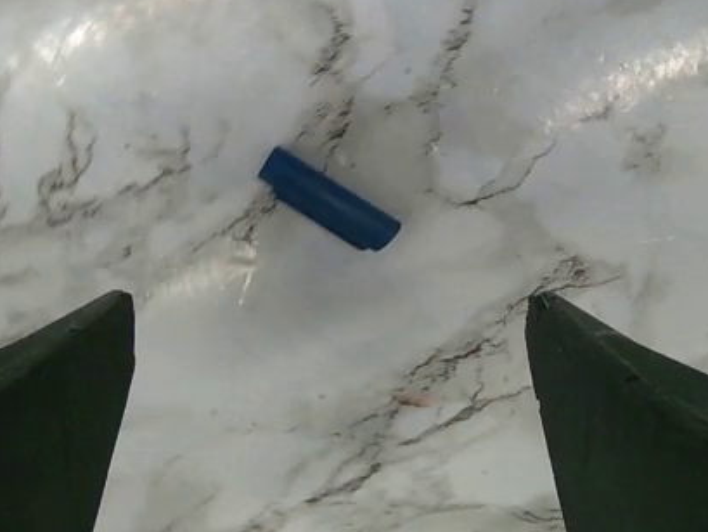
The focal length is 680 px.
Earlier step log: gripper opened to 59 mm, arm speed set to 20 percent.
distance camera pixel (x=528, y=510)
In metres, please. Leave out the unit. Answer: 0.245
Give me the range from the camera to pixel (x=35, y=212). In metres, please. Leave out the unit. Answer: 0.200
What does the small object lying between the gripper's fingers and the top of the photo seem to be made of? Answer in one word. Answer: Plastic
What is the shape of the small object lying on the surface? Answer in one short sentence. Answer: It is long and narrow, like a short stick or tube.
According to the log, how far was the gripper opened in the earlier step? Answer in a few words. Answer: 59 mm
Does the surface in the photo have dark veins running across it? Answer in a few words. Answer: Yes, it does.
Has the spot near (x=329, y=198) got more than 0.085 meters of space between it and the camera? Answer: Yes
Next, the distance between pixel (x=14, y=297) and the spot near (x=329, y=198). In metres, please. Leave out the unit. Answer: 0.105
